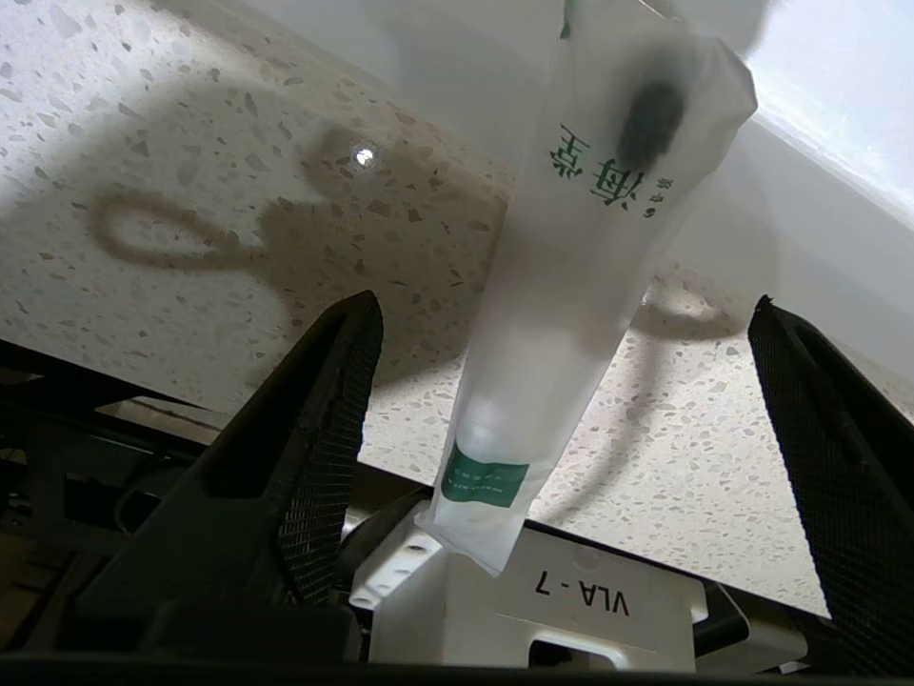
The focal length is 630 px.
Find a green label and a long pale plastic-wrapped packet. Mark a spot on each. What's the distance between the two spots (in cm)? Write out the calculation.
Green label: pixel (481, 482), depth: about 20.1 cm
Long pale plastic-wrapped packet: pixel (650, 103), depth: about 10.6 cm
Offset across the image: about 9.1 cm
Depth offset = 20.1 - 10.6 = 9.5 cm
Distance = sqrt(offset across the image^2 + depth offset^2) = sqrt(9.1^2 + 9.5^2) = 13.2 cm
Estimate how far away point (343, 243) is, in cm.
15.1
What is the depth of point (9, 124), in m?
0.132
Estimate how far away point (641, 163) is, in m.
0.112
